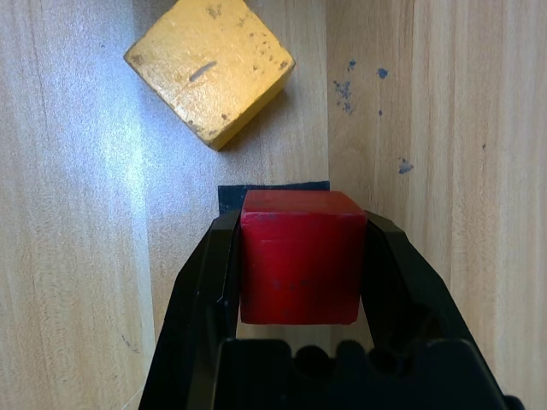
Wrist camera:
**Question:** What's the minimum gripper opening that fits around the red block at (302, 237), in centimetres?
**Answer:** ~3.9 cm

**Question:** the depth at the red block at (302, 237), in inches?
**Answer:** ~4.3 in

